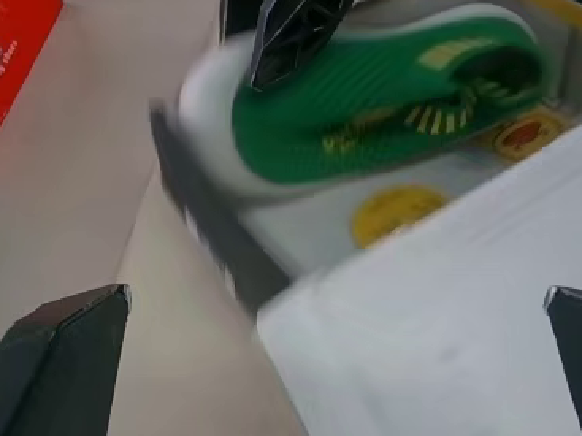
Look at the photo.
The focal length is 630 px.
1. Is it more than 30 cm from the camera to point x=581, y=145? Return a boolean.
false
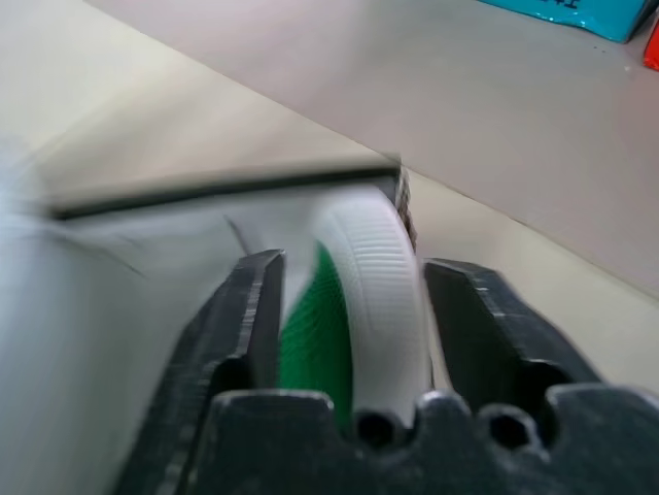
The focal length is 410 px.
2. Is it more than 2.5 cm from the camera to point x=533, y=364? Return a boolean.
true
